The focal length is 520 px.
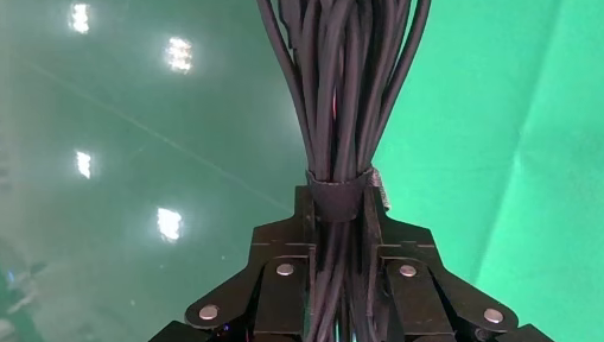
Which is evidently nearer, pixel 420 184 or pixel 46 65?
pixel 420 184

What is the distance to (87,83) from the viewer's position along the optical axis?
2.272ft

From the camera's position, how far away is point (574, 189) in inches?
12.65

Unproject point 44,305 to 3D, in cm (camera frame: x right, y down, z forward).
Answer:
(-50.5, 26.5, 100.4)

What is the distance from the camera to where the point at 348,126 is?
5.79 inches

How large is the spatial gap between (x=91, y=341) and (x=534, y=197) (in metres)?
0.803

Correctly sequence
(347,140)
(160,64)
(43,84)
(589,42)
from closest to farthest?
(347,140)
(589,42)
(160,64)
(43,84)

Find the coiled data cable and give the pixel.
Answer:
(339, 48)

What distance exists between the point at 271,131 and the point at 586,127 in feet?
0.875

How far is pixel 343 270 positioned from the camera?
0.157m

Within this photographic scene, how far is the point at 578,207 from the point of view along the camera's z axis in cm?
32.2

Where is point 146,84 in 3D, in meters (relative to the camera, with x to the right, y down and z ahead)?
(-0.179, -0.099, 0.603)

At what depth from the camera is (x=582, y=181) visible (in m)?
0.318

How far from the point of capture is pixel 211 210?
571mm

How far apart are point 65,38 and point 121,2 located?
153 mm

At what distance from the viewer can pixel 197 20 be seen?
52.0 cm

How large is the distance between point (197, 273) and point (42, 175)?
40.8 cm

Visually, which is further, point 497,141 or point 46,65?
point 46,65
